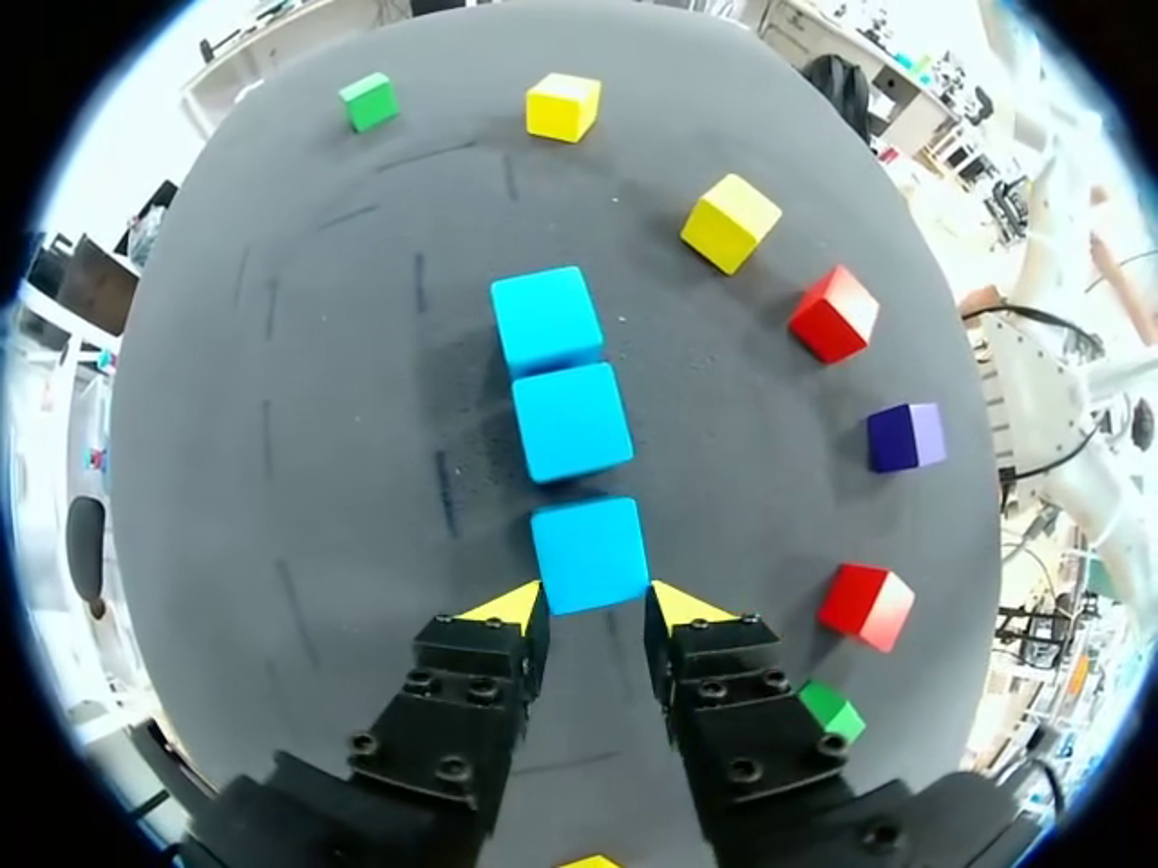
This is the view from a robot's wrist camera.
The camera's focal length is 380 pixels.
To drag a selection box from the center of the yellow cube at <733, 216> to the center of the blue cube at <588, 543> in top-origin pixel coordinates, would the y displacement be positive or negative? Positive.
To touch the blue cube at <588, 543> and then the red cube at <835, 317>, should the gripper travel to the left or right? Right.
Would turning the camera to the right make the purple cube at <907, 434> drift toward the edge of the frame? No.
Does a tool sliding straight from the purple cube at <907, 434> to the yellow cube at <733, 216> move toward the image's right edge? No.
